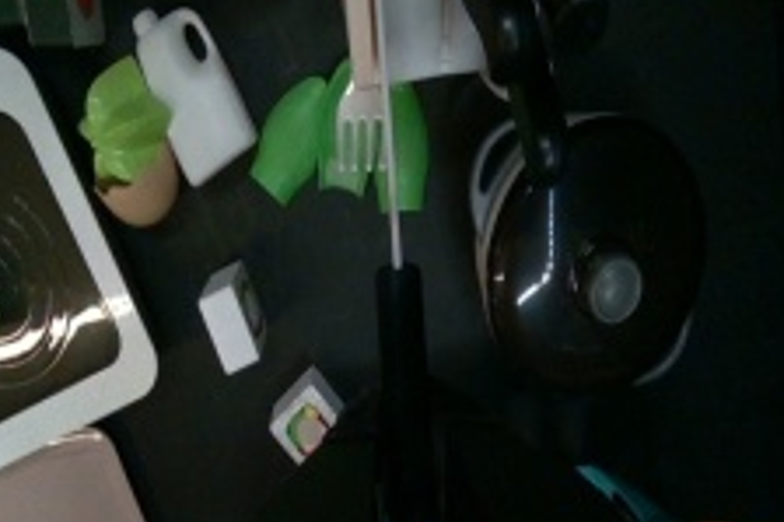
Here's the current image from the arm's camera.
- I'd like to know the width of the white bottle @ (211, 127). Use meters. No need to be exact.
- about 0.03 m
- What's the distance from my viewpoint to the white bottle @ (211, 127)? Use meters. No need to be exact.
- about 0.28 m
